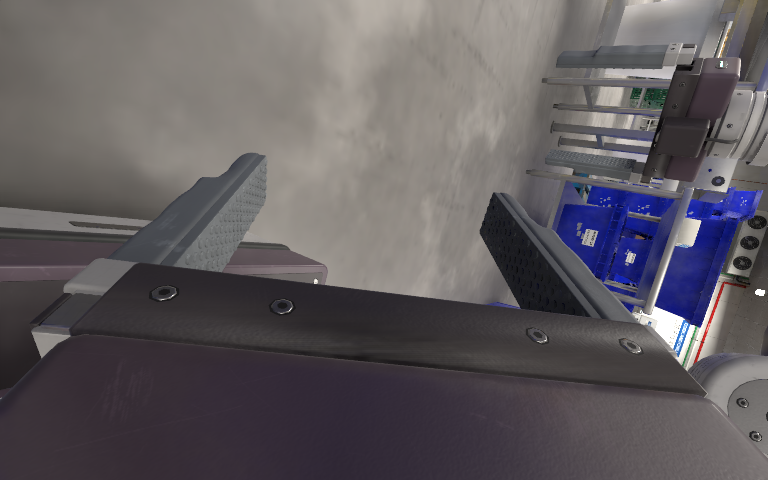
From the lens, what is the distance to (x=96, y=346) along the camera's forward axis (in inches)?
2.08

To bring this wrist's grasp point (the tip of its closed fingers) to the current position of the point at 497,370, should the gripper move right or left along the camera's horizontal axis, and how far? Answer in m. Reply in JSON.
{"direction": "right", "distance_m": 0.022}

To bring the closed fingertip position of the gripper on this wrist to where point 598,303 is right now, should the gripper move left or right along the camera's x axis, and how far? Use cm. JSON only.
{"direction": "right", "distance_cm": 6.5}

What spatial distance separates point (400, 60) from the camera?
0.932 meters

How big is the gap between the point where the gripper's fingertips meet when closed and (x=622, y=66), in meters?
0.343

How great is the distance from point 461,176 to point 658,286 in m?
1.143

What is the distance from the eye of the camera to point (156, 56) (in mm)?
504

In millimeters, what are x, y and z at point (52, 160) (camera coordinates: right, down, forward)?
(-401, -96, 446)

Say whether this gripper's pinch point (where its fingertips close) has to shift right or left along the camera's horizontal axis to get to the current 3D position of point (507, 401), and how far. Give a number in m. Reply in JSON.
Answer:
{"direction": "right", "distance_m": 0.021}

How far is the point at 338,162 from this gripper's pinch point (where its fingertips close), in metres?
0.690

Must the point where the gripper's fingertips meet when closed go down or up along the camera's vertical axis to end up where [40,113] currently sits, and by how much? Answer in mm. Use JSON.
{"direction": "up", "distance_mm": 125}

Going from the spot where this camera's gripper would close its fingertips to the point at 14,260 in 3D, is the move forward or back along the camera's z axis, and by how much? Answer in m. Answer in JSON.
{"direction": "forward", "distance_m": 0.084}

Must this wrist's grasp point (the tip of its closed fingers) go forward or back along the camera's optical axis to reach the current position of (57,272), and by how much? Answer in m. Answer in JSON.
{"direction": "forward", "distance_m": 0.097}

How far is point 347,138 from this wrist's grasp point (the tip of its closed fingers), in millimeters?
705

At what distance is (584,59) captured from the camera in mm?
387

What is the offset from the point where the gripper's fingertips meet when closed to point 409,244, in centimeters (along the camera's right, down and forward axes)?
(8.7, 3.7, 104.2)

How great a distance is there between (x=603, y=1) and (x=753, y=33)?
1.019 metres

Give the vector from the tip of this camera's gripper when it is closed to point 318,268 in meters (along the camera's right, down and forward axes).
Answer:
(-0.091, 0.062, 0.339)

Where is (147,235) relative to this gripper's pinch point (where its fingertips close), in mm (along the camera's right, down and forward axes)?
(-61, 21, -86)

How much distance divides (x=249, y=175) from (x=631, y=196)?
405.0cm
